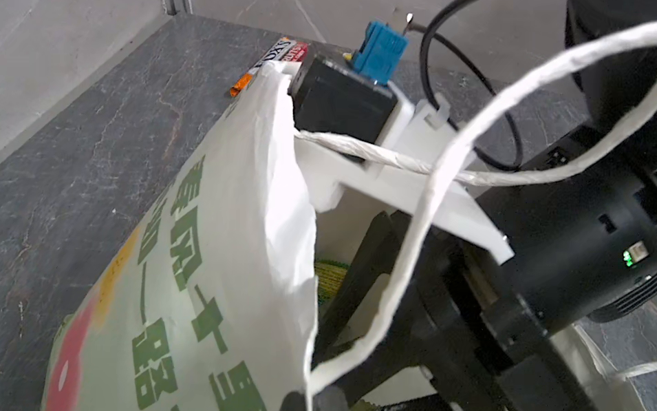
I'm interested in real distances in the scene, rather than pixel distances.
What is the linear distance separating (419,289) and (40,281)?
38.3 centimetres

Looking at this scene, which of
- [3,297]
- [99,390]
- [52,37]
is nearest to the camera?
[99,390]

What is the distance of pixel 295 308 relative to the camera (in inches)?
3.99

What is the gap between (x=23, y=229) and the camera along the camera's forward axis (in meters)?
0.45

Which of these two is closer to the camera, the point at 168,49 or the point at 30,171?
the point at 30,171

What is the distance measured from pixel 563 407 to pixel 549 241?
53mm

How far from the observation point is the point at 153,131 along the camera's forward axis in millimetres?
544

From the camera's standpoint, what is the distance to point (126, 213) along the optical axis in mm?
468

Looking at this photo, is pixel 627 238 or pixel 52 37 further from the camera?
pixel 52 37

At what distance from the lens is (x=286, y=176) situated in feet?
0.39

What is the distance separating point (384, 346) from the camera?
17.1cm

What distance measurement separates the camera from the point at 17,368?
369mm

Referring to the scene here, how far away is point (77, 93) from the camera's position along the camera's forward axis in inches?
23.14

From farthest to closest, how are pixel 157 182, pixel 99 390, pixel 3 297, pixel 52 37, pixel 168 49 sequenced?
pixel 168 49
pixel 52 37
pixel 157 182
pixel 3 297
pixel 99 390

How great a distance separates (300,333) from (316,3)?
690mm

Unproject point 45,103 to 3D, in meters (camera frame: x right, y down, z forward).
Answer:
(-0.366, -0.125, 0.578)

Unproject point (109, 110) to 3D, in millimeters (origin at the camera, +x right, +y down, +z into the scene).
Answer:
(-277, -114, 566)

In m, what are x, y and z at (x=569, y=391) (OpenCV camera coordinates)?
(0.081, 0.057, 0.165)

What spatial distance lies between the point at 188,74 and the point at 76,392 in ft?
1.69

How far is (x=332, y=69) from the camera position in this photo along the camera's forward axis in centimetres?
16.0

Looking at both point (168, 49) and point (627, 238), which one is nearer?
point (627, 238)

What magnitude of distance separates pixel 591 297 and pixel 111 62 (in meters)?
0.66

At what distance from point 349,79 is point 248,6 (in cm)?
66.1
